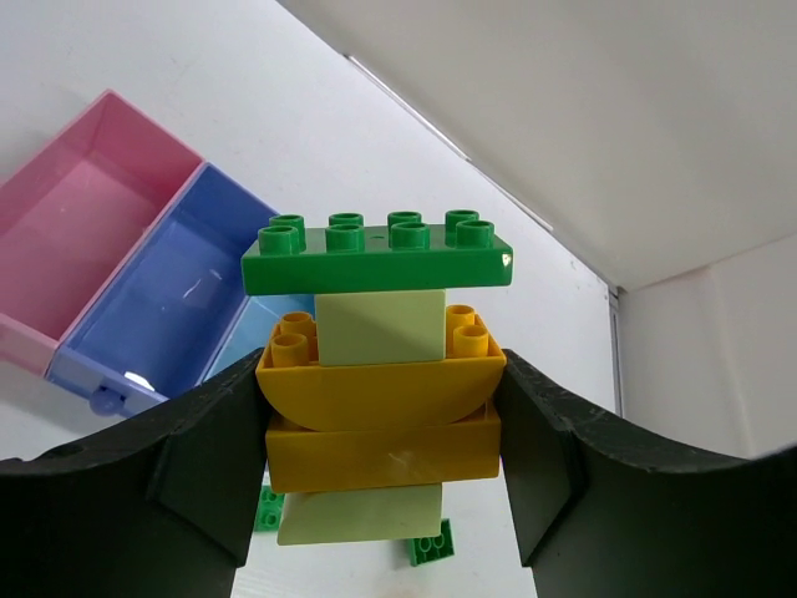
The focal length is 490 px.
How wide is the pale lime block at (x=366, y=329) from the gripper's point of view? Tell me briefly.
About 1.8 centimeters.
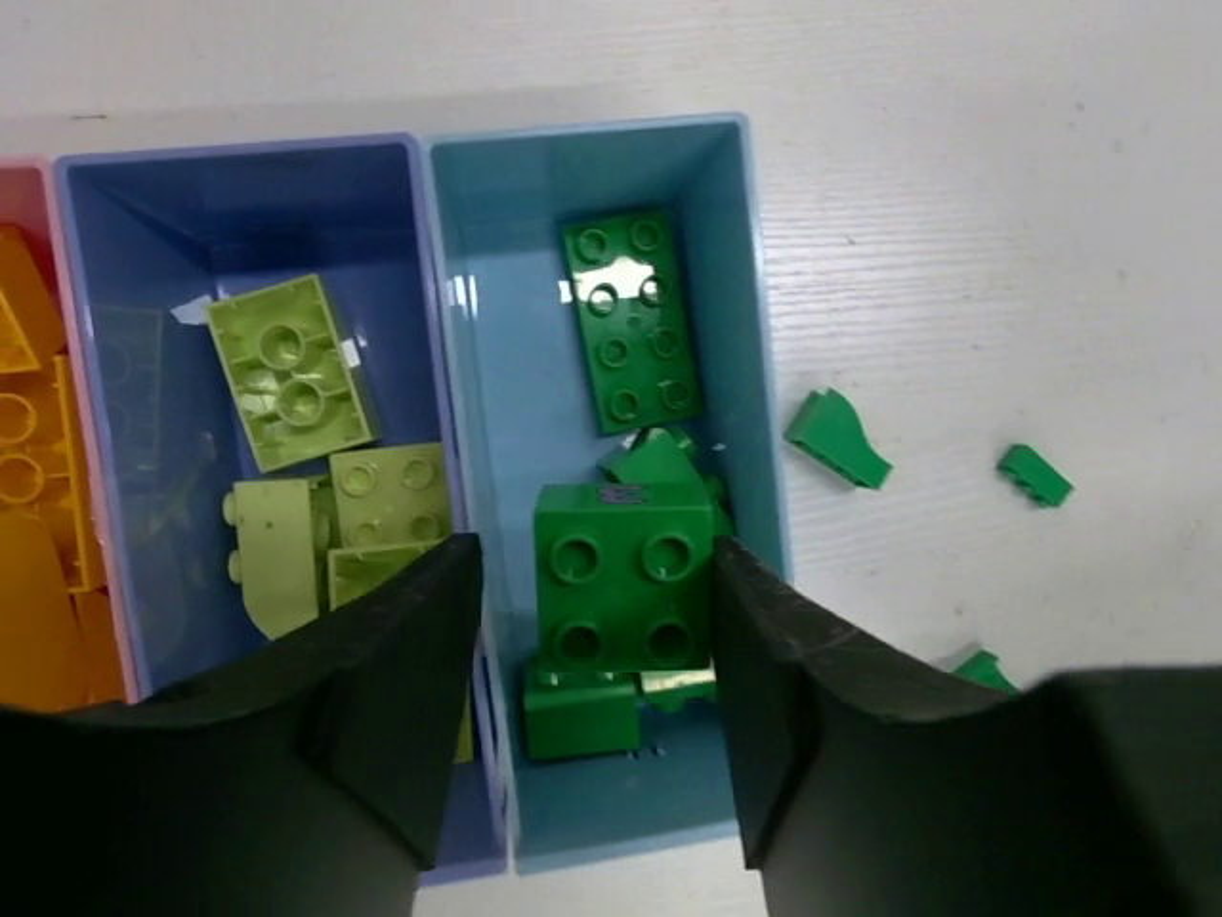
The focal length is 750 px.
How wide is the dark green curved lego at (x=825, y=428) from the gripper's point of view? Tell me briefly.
About 1.8 centimeters.
